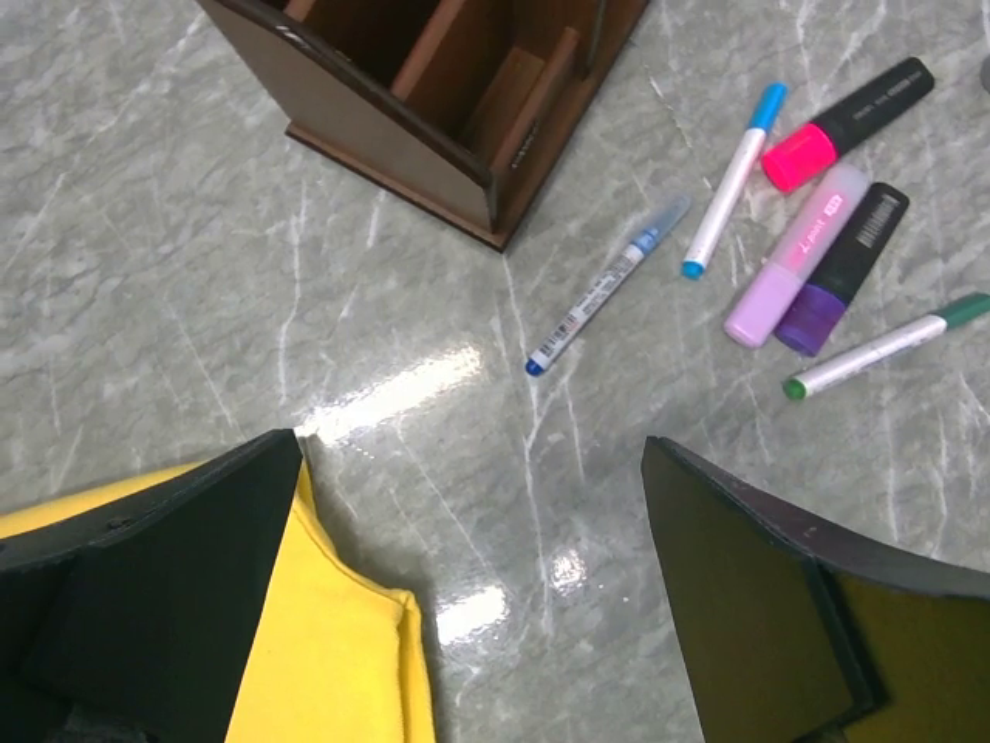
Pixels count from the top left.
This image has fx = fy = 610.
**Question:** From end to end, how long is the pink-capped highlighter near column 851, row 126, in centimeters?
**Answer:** 10.7 centimeters

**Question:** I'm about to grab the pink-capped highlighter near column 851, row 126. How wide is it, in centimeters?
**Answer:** 2.6 centimeters

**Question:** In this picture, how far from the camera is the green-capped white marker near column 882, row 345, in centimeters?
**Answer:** 33.1 centimeters

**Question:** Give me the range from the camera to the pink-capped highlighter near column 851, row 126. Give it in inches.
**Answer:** 13.2 inches

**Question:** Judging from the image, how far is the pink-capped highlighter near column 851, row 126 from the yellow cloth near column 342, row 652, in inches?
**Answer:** 15.5 inches

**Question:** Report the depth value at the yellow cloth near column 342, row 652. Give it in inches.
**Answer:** 12.1 inches

